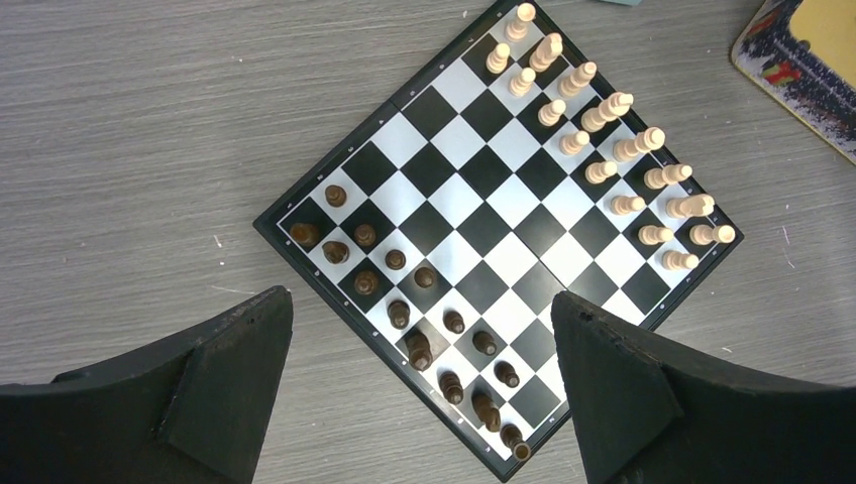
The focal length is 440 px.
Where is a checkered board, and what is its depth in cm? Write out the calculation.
Pixel: (467, 191)
Edges: (378, 354), (631, 112)
Apparent span = sqrt((631 - 378)^2 + (354 - 112)^2) = 350 px
Actual span: about 27.9 cm
Distance from the camera = focal length * actual span / apparent span = 440 * 27.9 / 350 = 35.1 cm
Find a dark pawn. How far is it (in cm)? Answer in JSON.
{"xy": [450, 382], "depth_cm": 31.5}
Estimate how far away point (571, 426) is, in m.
0.361
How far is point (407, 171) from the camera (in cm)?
33.6
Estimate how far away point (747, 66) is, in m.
0.365
